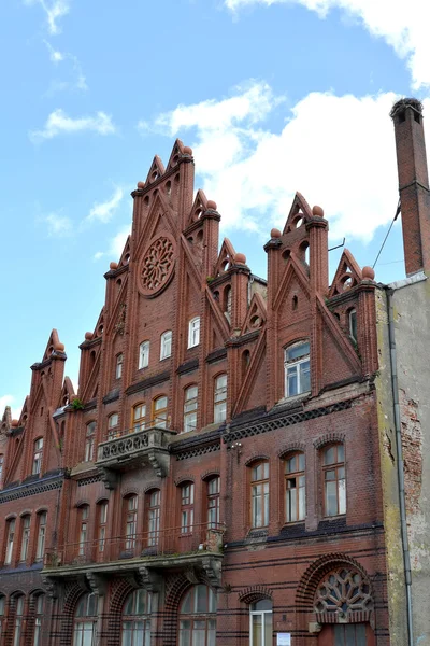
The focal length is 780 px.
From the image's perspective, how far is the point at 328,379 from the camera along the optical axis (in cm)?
2778

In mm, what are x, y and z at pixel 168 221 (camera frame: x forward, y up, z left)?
(40094, 5220, 2403)

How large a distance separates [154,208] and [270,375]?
15.1 m

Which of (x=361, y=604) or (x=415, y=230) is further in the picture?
(x=415, y=230)

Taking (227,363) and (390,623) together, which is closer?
(390,623)

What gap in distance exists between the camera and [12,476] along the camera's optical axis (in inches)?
1806

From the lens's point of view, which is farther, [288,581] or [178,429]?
[178,429]

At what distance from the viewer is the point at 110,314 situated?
41.7 meters

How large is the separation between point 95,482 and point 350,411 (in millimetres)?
16325

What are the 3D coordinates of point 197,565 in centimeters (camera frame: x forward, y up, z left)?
(2992, -930, 68)

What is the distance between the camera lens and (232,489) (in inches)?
1182

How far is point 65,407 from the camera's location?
42125mm

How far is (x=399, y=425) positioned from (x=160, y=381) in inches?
532

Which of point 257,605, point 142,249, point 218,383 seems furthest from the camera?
point 142,249

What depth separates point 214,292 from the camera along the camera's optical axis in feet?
116

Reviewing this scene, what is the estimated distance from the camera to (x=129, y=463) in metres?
34.8

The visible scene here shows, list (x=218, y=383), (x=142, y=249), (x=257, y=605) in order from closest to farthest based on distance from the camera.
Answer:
(x=257, y=605), (x=218, y=383), (x=142, y=249)

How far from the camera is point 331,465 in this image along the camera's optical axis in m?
26.8

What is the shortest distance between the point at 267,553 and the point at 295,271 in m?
10.7

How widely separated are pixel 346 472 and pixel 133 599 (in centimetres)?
1307

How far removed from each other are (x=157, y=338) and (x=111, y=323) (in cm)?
449

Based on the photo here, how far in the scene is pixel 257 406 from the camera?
100ft

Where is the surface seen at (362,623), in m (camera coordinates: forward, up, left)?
(24.41, -9.40, -4.62)
